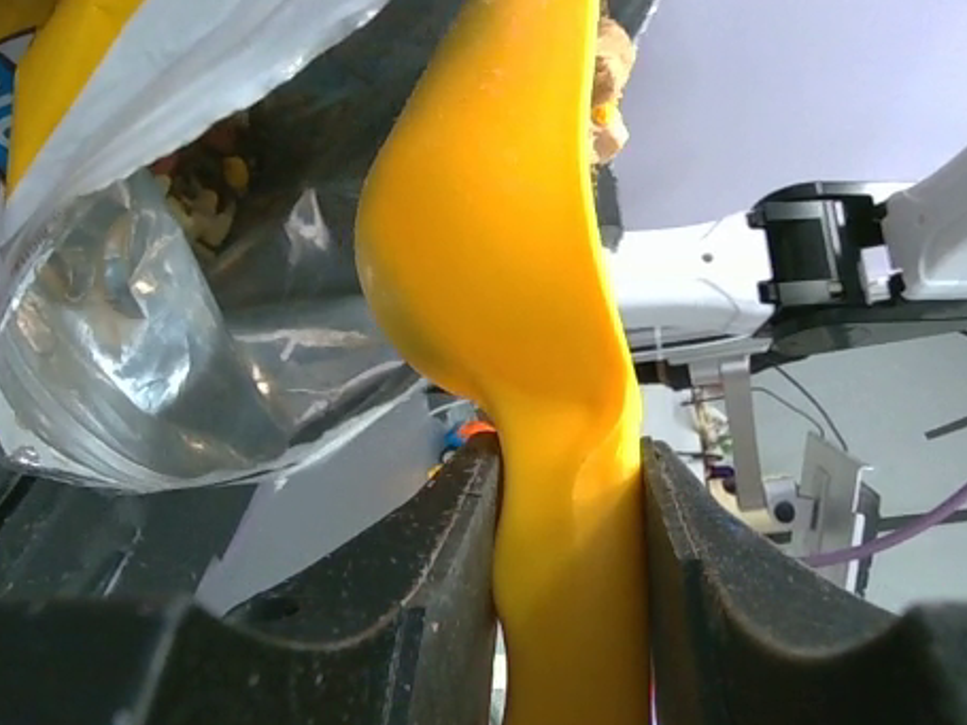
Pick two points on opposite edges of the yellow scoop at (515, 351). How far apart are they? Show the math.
Actual span ≈ 3.5 cm
Opposite edges: (408, 360), (626, 342)
Span in the image = sqrt((626 - 408)^2 + (360 - 342)^2) = 219 px
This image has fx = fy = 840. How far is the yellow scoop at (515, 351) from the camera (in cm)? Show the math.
Distance from the camera = focal length * actual span / span in the image = 840 * 3.5 / 219 = 13.4 cm
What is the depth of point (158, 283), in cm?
19.7
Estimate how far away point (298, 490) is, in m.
0.58
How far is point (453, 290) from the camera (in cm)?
12.6
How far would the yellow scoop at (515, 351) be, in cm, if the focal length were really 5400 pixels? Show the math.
Distance from the camera = focal length * actual span / span in the image = 5400 * 3.5 / 219 = 86.3 cm
